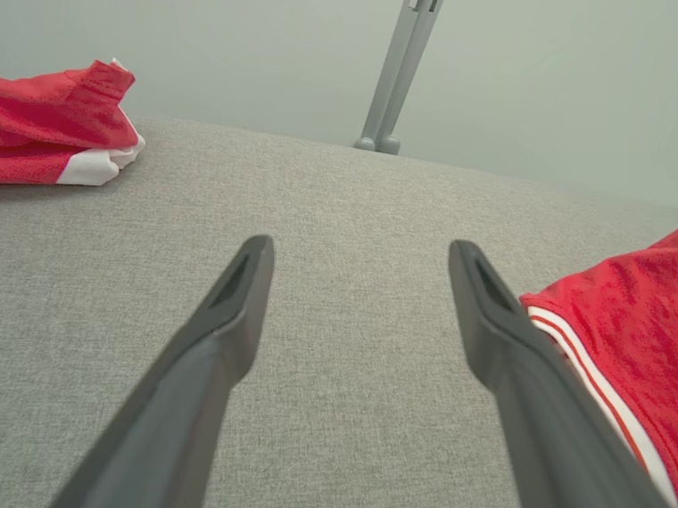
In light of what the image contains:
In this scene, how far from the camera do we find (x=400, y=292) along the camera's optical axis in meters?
0.30

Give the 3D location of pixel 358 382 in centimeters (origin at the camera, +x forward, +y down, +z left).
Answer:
(24.6, 7.2, -1.1)

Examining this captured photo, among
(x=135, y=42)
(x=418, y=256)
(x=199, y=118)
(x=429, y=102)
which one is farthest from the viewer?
(x=429, y=102)

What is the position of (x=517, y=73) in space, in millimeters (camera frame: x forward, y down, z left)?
(748, -319, -316)

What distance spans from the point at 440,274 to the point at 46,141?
27.8 centimetres

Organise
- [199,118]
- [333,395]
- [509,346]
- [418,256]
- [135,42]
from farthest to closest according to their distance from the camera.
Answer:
[199,118] → [135,42] → [418,256] → [333,395] → [509,346]

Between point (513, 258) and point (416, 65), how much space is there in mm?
457

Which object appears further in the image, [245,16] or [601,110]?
[601,110]

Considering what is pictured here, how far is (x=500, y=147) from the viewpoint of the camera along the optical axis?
2.786ft

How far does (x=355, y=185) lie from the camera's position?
39.7 centimetres

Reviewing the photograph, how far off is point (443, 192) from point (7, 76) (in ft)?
2.01

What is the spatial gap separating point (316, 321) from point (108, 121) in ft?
0.60

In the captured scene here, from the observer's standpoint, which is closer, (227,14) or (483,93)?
(227,14)

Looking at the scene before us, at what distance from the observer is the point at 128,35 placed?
57.9 centimetres

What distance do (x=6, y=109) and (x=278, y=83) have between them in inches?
18.35

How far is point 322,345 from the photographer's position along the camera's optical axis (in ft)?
0.85

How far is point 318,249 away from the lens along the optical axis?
316 millimetres

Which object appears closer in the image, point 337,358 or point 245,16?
point 337,358

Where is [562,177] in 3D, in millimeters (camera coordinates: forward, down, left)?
(935, -166, -487)

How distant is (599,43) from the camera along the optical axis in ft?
2.41

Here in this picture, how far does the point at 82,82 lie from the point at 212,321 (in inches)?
9.23

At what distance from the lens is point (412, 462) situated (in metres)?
0.22

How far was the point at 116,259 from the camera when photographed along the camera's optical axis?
10.43 inches
